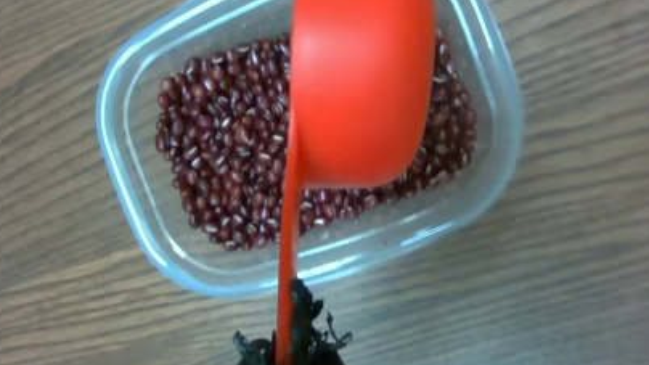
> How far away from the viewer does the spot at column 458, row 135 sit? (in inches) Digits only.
8.7
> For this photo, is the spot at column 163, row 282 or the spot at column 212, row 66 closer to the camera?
spot at column 212, row 66
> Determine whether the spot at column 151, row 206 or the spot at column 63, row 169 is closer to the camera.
spot at column 151, row 206
